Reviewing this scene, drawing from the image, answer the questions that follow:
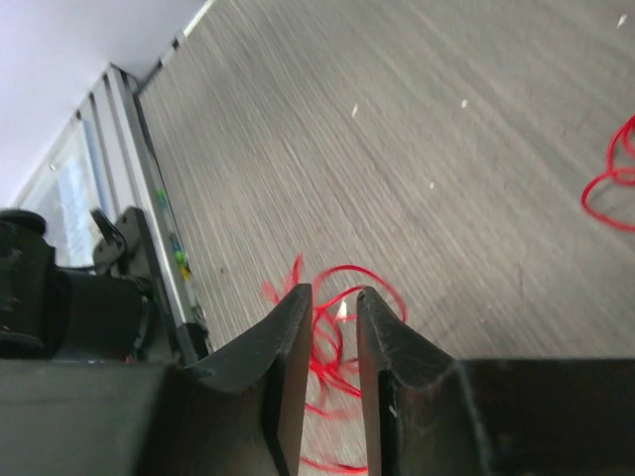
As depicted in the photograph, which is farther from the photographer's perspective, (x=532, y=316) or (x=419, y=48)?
(x=419, y=48)

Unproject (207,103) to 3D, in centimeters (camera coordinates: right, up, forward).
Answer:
(-9.1, 11.2, 36.4)

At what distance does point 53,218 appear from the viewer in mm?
491

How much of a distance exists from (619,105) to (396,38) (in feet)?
0.433

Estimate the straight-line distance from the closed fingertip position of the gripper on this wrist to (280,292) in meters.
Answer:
0.122

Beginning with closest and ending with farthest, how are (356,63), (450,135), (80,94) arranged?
(450,135)
(356,63)
(80,94)

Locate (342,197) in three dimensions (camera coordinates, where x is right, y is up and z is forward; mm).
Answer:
(15, 24, 254)

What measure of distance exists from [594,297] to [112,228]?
13.75 inches

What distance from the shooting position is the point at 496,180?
0.199 metres

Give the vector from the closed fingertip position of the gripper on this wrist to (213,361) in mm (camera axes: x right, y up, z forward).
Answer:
(-25, -4, -67)

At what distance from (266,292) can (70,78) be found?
1.279 ft

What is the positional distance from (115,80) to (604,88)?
47.4cm

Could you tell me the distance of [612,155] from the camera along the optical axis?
17.1 cm

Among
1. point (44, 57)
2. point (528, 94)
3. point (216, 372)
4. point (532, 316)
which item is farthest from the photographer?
point (44, 57)

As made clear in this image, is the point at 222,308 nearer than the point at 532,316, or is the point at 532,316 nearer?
the point at 532,316

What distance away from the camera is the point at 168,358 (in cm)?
30.2

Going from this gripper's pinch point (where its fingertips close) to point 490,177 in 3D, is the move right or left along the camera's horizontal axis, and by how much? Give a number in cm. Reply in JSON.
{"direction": "right", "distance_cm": 7.8}

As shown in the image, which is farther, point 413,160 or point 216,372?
point 413,160

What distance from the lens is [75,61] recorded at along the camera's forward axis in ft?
1.579

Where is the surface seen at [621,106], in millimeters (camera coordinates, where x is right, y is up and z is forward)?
(128, 55, 173)

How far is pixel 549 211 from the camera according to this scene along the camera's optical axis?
0.182 m

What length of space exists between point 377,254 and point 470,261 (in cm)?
5.1

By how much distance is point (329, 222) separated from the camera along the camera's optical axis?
25.5 cm

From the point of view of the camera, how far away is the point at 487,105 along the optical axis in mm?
211

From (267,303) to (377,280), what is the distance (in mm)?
80

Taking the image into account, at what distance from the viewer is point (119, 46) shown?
486 mm

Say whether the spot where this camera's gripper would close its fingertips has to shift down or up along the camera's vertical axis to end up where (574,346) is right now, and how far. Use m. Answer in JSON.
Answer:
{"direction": "down", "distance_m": 0.023}
